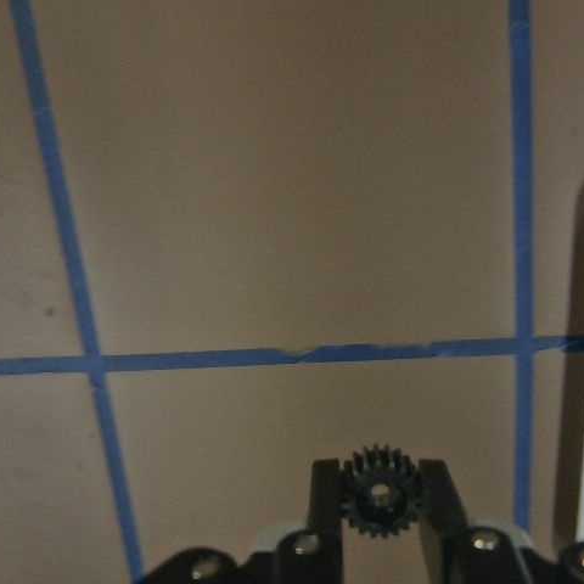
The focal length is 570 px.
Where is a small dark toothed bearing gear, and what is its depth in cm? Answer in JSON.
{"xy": [381, 477], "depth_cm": 14.2}
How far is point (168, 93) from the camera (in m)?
0.279
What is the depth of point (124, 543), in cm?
35.3
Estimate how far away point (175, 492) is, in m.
0.342
